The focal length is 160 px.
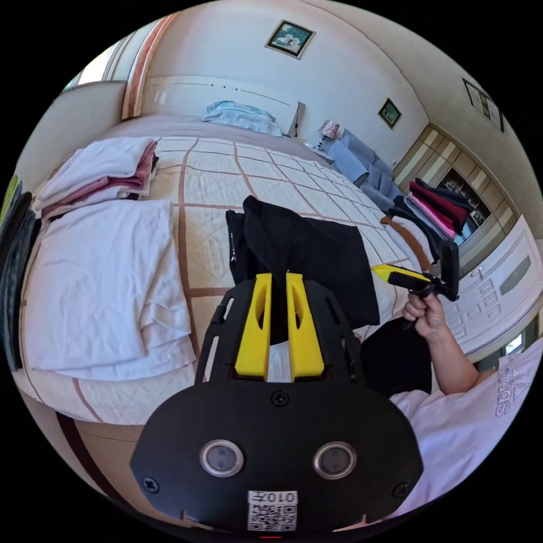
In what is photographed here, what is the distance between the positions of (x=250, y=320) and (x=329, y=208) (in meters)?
0.562

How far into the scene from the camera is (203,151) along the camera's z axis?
1.522 feet

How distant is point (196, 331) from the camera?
0.172 metres

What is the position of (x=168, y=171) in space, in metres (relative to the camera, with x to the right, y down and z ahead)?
(-0.292, -0.287, 0.320)

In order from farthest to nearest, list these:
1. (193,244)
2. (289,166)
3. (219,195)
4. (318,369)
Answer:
(289,166) > (219,195) > (193,244) > (318,369)

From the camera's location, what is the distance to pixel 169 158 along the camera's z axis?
360 millimetres

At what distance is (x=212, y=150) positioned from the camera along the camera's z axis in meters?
0.497

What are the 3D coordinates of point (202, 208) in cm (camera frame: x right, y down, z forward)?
(-14.5, -13.6, 28.6)

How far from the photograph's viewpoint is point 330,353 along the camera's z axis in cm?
6.6

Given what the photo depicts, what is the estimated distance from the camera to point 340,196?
0.687 meters

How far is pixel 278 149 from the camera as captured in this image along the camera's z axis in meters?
0.841

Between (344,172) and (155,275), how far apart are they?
243.3cm

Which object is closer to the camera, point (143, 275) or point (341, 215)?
point (143, 275)

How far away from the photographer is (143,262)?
0.130m

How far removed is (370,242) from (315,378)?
57.8 centimetres

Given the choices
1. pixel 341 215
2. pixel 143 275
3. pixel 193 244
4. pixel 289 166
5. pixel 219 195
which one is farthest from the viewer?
pixel 289 166

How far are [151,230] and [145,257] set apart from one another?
38 mm

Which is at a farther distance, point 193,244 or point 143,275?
point 193,244

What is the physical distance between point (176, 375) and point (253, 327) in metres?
0.150

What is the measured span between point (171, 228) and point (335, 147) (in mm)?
2666

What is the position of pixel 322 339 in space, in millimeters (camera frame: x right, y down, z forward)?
(24, 31, 73)

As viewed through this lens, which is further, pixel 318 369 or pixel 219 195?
pixel 219 195

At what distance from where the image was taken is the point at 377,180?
2323 mm
